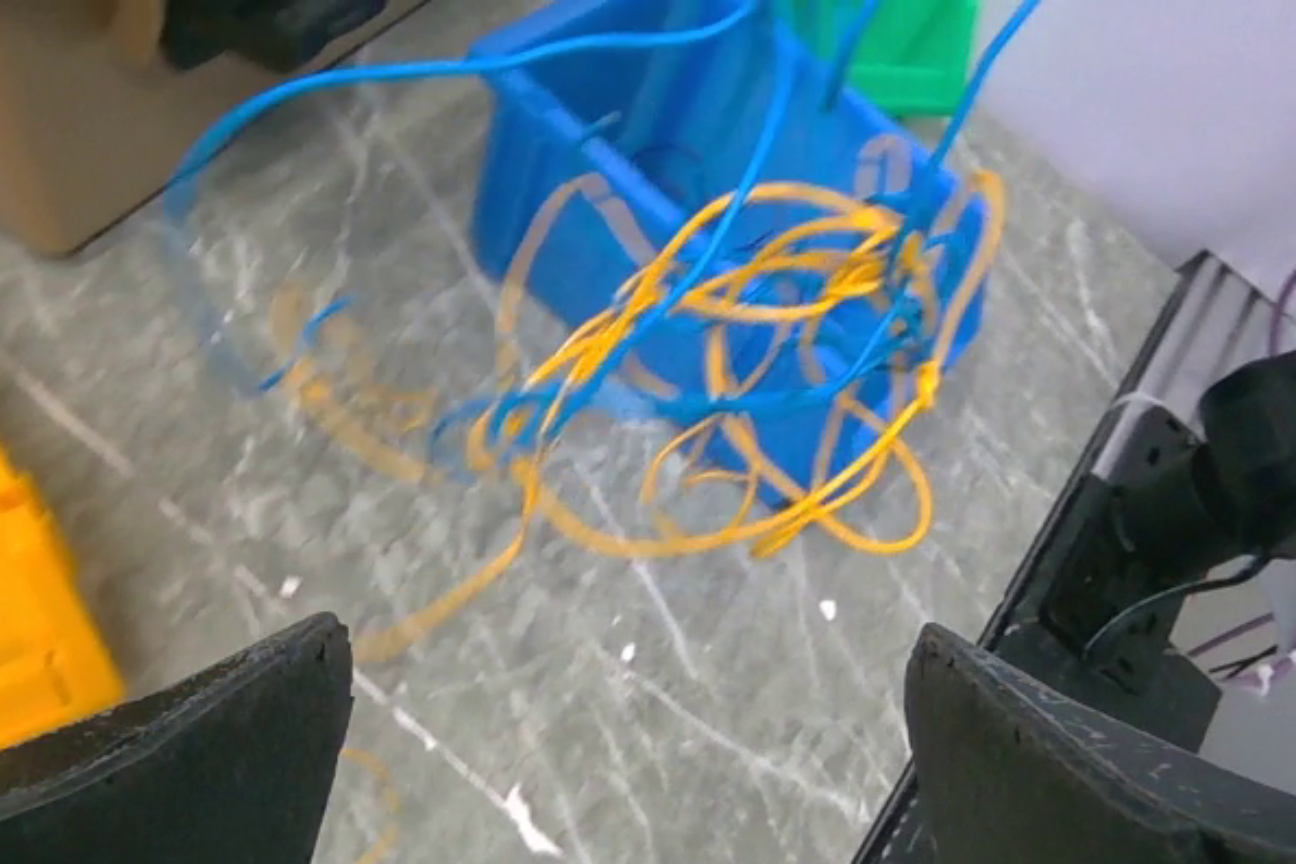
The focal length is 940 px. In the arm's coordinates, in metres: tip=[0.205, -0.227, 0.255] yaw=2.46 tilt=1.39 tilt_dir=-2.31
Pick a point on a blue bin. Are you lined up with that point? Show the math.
Blue bin: pixel (645, 118)
Where the gripper would land, going straight down: (434, 862)
Error right in the image: about 0.058 m
Error up in the image: about 0.391 m
Image right, in the arm's axes = (cos(yaw), sin(yaw)) = (cos(2.46), sin(2.46)) = (-0.777, 0.630)
Image up, in the arm's axes = (-sin(yaw), cos(yaw)) = (-0.630, -0.777)
Move = error right * image right + error up * image up = 0.058 * (-0.777, 0.630) + 0.391 * (-0.630, -0.777) = (-0.291, -0.267) m
Target = tip + move = (0.205, -0.227) + (-0.291, -0.267) = (-0.086, -0.494) m
Distance to move = sqrt((-0.291)^2 + (-0.267)^2) = 0.395 m
Lined up (within 0.02 m)? 0.395 >= 0.02, so no
